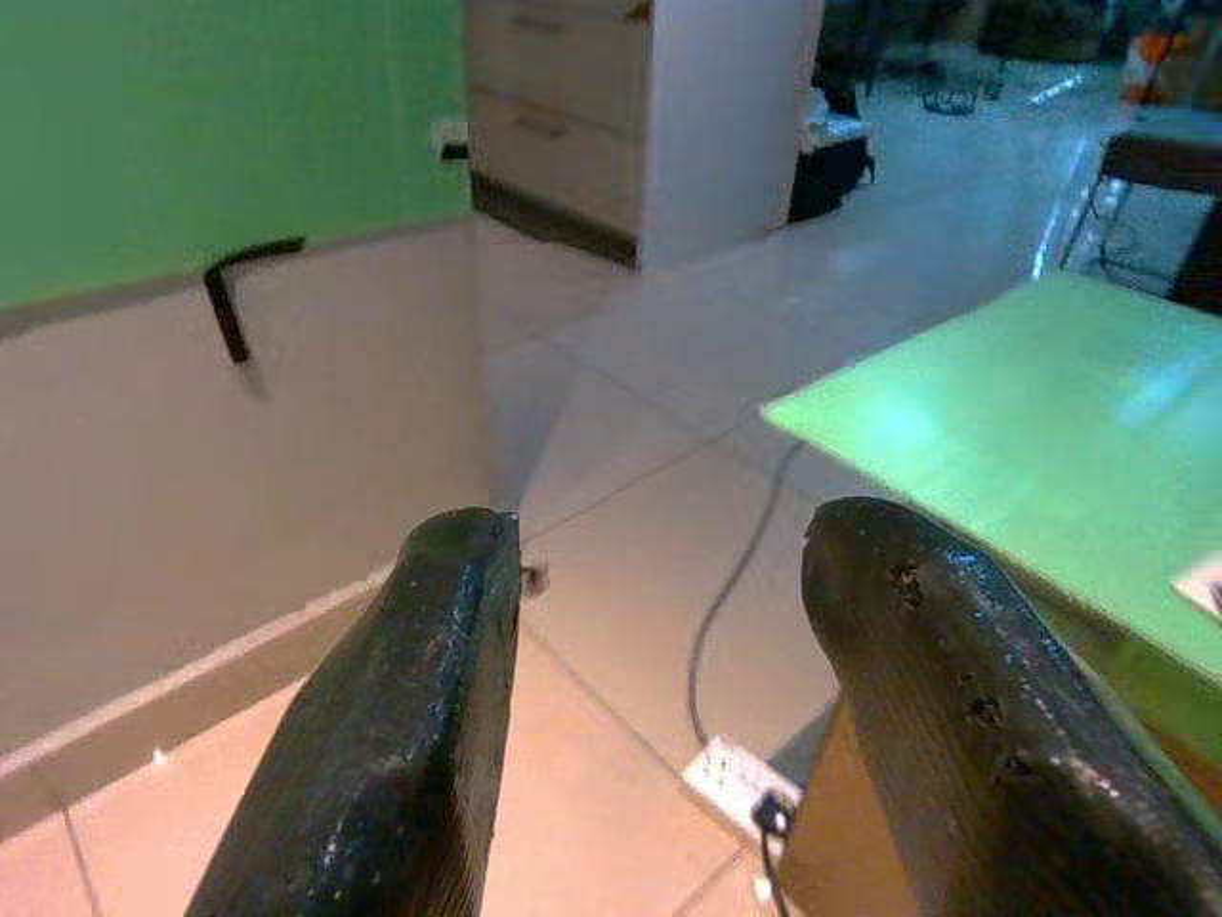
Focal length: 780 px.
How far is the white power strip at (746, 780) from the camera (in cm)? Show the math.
Actual size ≈ 7.6 cm
Endpoints: (720, 814), (763, 761)
Size in pixels = √((763 − 720)² + (814 − 761)²) = 68 px
Distance from the camera = focal length × actual size ÷ size in pixels = 780 × 7.6 ÷ 68 = 87.2 cm
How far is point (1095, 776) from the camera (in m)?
0.056
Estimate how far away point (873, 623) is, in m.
0.080
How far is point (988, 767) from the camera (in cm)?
6.1
